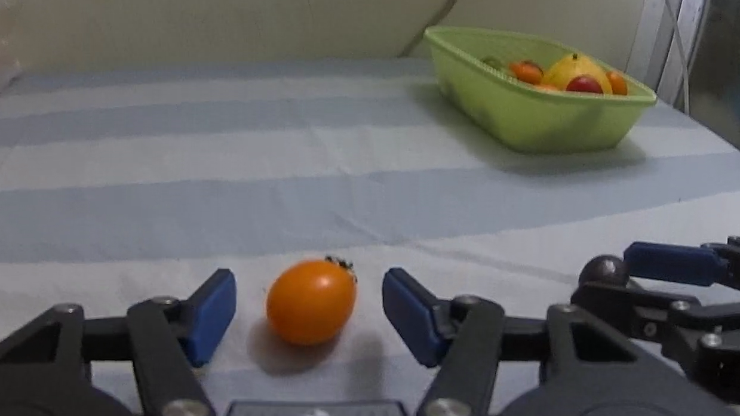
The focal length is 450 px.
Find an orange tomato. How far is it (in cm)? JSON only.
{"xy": [310, 302], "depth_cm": 14.7}
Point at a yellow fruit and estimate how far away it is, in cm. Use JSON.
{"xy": [575, 65], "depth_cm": 29.9}
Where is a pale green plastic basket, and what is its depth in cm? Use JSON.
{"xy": [529, 119], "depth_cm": 27.4}
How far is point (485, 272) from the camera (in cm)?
19.4
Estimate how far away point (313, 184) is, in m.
0.25
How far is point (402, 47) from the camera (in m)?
0.49
